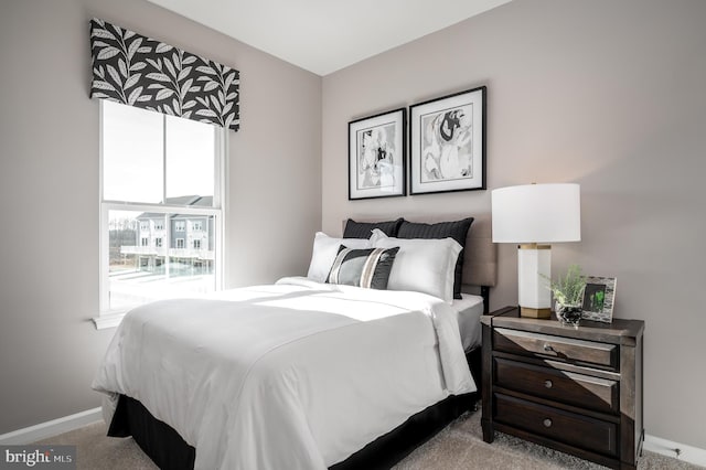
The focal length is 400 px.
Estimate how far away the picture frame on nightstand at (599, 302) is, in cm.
207.0
